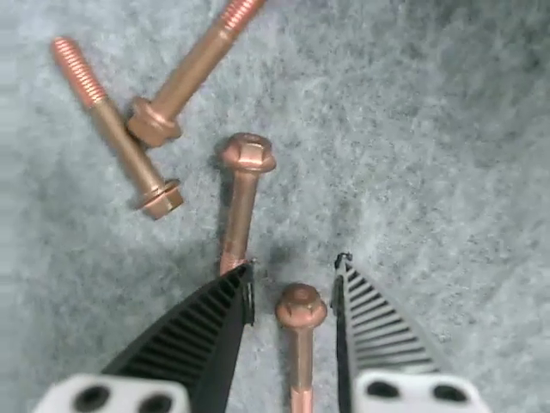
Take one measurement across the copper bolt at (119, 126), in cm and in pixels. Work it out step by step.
Physical size ≈ 7.4 cm
Edge pixels: (69, 38), (169, 212)
Apparent size = √((169 - 69)² + (212 - 38)²) = 201 px
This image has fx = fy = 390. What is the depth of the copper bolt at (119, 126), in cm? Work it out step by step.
Distance = focal length · physical size / apparent size = 390 · 7.4 / 201 = 14.4 cm
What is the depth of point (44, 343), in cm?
19.9
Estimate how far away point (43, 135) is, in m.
0.161
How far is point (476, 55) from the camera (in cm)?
12.4
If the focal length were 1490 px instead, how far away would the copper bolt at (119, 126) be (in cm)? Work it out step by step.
Distance = focal length · physical size / apparent size = 1490 · 7.4 / 201 = 54.9 cm
